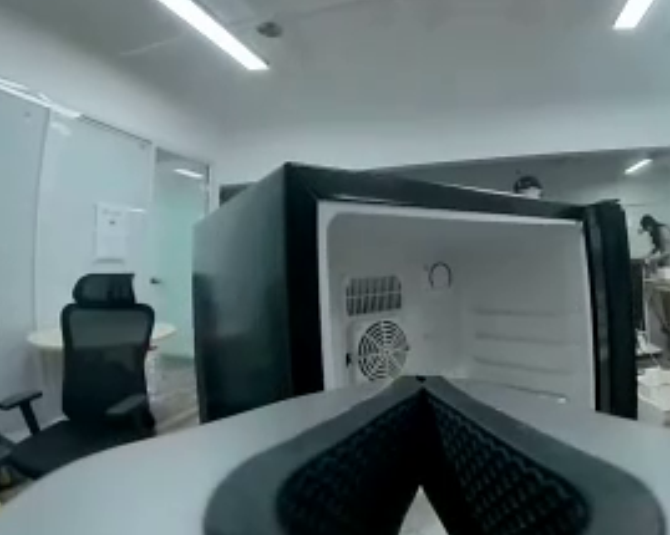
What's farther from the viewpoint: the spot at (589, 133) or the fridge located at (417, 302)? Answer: Probably the spot at (589, 133).
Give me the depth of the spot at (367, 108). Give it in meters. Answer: It's roughly 3.70 m from the lens.
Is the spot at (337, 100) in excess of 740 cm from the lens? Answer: no
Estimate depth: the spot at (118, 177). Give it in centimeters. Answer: The depth is 326 cm.
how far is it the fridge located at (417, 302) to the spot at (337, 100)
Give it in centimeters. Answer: Roughly 376 cm.
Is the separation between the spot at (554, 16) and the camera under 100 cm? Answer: no
